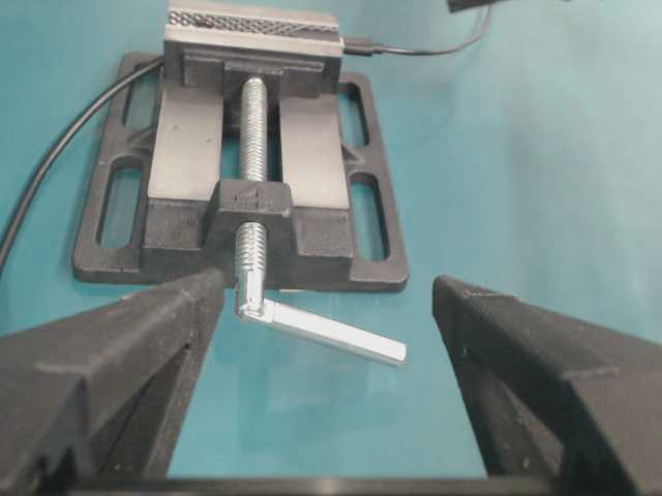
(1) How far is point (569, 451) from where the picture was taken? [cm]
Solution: Point (569, 451) sits about 9.8 centimeters away.
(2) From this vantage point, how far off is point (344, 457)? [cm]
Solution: It's roughly 28.5 centimeters from the lens.
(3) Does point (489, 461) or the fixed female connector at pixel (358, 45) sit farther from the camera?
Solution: Farther: the fixed female connector at pixel (358, 45)
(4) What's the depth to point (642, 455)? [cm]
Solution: I'd say 8.8 centimeters.
